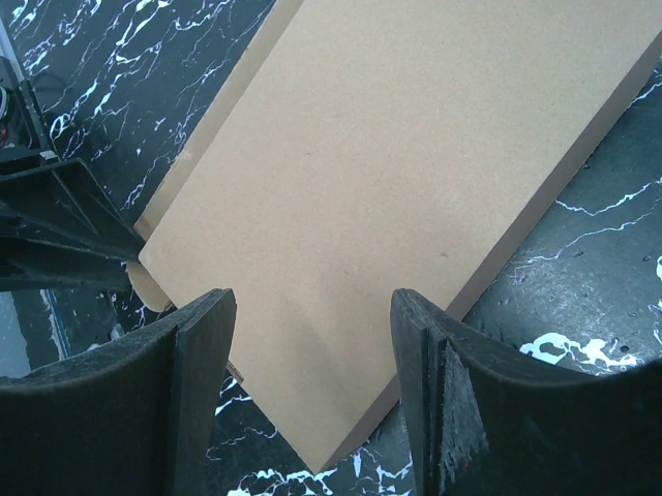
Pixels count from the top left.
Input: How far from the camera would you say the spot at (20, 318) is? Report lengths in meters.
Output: Roughly 0.429 meters.
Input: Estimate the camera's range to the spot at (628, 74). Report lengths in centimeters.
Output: Roughly 16.7 centimeters.
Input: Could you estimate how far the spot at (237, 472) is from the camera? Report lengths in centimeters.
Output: Roughly 28.1 centimeters.
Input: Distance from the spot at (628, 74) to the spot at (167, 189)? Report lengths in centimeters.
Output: Roughly 28.0 centimeters.
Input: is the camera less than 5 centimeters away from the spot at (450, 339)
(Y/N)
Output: N.
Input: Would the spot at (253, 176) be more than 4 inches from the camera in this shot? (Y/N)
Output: Y.
